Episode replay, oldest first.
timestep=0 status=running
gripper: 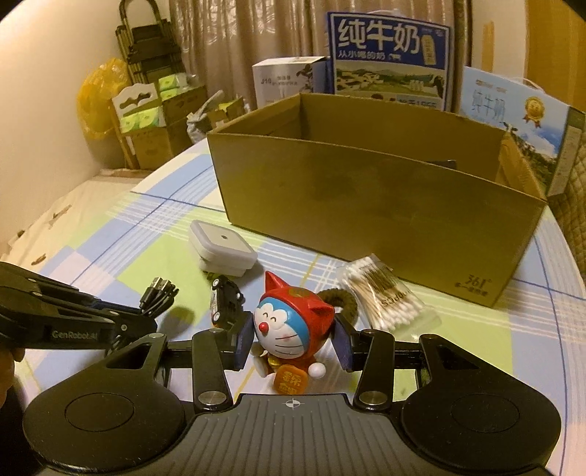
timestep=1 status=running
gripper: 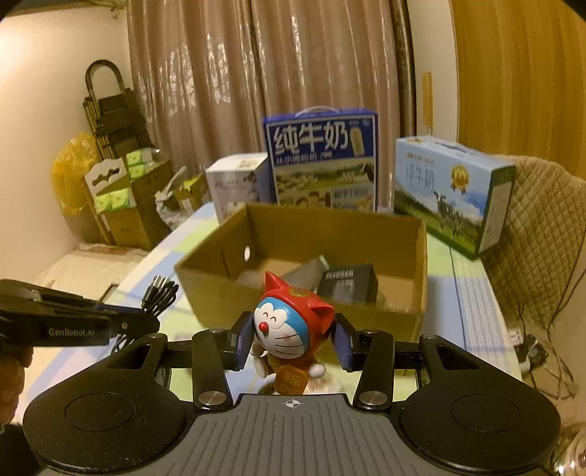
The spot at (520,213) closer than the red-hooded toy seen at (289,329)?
no
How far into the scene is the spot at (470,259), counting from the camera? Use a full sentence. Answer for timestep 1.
The distance from the camera to the spot at (470,259) comes out to 491 mm.
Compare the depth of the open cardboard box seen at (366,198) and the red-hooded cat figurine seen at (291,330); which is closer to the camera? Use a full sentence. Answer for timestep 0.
Of the open cardboard box seen at (366,198) and the red-hooded cat figurine seen at (291,330), the lower depth value goes to the red-hooded cat figurine.
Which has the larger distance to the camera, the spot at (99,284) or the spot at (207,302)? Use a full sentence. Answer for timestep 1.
Measured from the camera, the farther of the spot at (99,284) and the spot at (207,302) is the spot at (99,284).
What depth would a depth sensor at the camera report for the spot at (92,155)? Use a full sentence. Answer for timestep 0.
The distance from the camera to the spot at (92,155) comes out to 1295 mm.
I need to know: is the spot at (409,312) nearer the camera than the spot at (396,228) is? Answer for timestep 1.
yes
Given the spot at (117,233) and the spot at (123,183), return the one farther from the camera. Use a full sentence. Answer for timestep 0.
Seen from the camera, of the spot at (117,233) and the spot at (123,183) the further one is the spot at (123,183).
